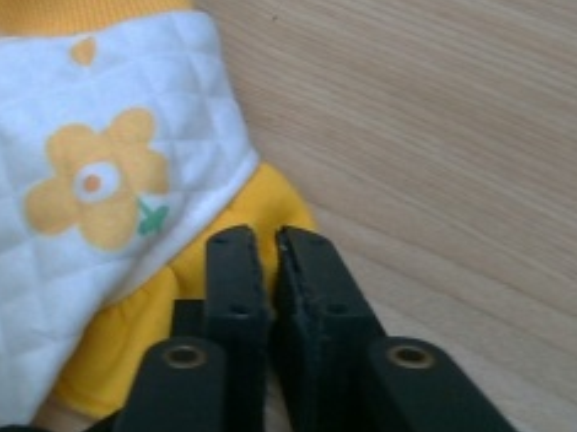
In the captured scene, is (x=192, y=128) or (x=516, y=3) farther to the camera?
(x=516, y=3)

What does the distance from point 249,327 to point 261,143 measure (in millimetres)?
69

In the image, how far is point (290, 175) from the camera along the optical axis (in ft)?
0.424

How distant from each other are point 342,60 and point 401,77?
0.053ft

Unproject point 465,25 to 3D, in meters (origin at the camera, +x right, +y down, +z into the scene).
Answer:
(0.047, -0.051, 0.153)

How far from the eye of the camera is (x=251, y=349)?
7.4 cm

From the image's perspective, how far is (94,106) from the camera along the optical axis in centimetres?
9.4

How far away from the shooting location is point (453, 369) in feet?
0.224

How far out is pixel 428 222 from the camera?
0.405ft

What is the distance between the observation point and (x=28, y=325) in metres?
0.080

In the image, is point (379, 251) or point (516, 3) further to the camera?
point (516, 3)

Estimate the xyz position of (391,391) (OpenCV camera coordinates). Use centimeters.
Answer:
(1.2, 2.0, 6.3)

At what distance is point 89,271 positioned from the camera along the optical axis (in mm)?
83

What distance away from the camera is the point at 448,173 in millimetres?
130

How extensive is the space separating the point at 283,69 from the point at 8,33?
0.226 feet

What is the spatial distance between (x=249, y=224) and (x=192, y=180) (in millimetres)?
13
